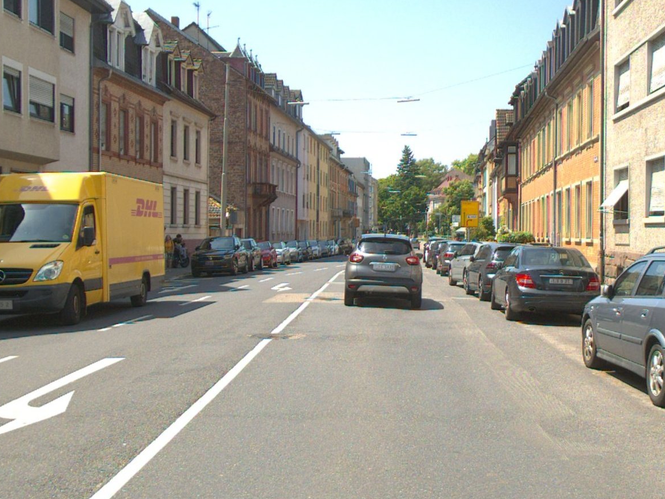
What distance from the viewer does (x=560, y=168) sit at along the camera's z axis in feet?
125

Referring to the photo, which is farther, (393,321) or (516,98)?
(516,98)

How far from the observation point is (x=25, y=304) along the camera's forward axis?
51.6 feet

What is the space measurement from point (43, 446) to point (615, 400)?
205 inches

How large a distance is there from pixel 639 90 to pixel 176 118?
28298 millimetres

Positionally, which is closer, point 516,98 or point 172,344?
point 172,344

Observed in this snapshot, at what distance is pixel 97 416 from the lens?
807 cm

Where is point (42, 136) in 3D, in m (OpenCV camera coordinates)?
(-9.26, -3.45, 30.07)

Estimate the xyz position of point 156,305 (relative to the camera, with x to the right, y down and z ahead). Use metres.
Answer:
(-3.91, 1.18, 20.81)

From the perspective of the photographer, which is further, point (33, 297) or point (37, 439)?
point (33, 297)

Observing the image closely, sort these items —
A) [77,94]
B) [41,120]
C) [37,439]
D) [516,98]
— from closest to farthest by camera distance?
[37,439] → [41,120] → [77,94] → [516,98]

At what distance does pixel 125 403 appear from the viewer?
8.59 m

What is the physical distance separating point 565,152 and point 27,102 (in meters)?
20.1

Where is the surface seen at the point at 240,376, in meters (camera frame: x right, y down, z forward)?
(-0.99, 1.31, 10.03)

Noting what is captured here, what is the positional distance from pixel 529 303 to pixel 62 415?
1067 cm

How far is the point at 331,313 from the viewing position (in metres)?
17.9

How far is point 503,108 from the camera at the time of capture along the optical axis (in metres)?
72.9

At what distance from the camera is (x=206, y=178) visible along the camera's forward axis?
177 feet

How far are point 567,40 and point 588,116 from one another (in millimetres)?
5830

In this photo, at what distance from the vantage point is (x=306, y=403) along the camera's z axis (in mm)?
8618

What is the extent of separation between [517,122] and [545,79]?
16133 mm

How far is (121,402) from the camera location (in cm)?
865

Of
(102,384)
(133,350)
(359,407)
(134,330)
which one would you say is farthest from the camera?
(134,330)
